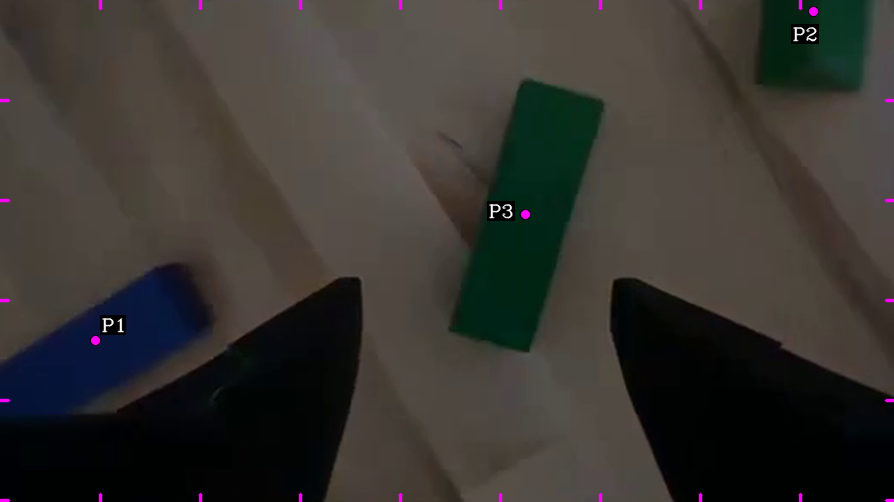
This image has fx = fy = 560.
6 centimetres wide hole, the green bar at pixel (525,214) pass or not yes
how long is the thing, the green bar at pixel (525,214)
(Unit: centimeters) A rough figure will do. 7
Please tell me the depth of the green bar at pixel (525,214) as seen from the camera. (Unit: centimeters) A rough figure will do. 16
